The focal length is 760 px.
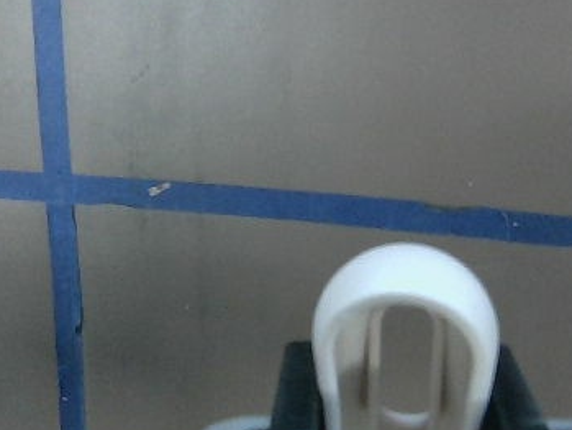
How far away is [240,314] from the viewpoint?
248mm

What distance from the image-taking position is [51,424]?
27.4 centimetres

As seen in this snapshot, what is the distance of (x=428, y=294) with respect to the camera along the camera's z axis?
0.409ft

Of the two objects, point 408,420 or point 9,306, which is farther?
point 9,306

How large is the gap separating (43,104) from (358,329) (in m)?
0.153

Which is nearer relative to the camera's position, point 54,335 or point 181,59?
point 181,59

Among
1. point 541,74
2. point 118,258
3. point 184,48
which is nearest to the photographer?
point 541,74

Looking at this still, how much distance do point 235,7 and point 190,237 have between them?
0.073m

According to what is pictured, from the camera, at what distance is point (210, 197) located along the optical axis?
24.2 centimetres

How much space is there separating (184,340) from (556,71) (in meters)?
0.145

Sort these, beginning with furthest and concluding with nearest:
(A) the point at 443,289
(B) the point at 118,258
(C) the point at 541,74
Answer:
(B) the point at 118,258 → (C) the point at 541,74 → (A) the point at 443,289

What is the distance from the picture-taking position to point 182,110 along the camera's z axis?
9.37 inches

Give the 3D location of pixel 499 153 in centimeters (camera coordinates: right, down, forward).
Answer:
(6.2, -1.8, 21.8)

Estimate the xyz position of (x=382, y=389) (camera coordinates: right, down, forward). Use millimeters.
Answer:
(31, 56, 243)

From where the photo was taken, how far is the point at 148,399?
0.263 metres

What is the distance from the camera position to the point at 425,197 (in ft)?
0.741

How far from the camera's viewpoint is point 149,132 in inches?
9.52

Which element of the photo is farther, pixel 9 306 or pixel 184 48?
pixel 9 306

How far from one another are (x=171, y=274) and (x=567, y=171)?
0.421 feet

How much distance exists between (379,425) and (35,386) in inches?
6.37

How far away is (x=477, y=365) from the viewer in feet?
0.414

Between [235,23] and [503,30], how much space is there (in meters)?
0.079

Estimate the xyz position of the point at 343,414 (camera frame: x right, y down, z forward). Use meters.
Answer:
(0.011, 0.038, 0.144)
